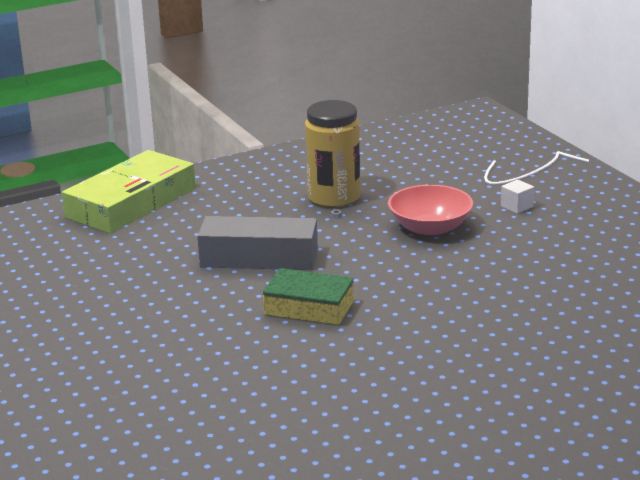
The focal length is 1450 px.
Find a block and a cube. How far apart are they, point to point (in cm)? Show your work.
Block: pixel (258, 242), depth ≈ 183.1 cm
Cube: pixel (517, 196), depth ≈ 195.7 cm
Difference across the image ≈ 35.0 cm
Depth difference = 195.7 − 183.1 = 12.6 cm
Distance = √(difference across the image² + depth difference²) = √(35.0² + 12.6²) = 37.2 cm
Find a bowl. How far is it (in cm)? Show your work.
Pixel: (430, 208)
Opposite edges: (391, 210), (470, 210)
Span in pixels = 470 − 391 = 79 px
True span ≈ 10.5 cm
Distance from the camera = focal length × true span ÷ span in pixels = 1450 × 10.5 ÷ 79 = 192.7 cm
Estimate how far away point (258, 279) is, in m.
1.824
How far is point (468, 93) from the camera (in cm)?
446.8
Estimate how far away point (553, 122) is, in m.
2.366
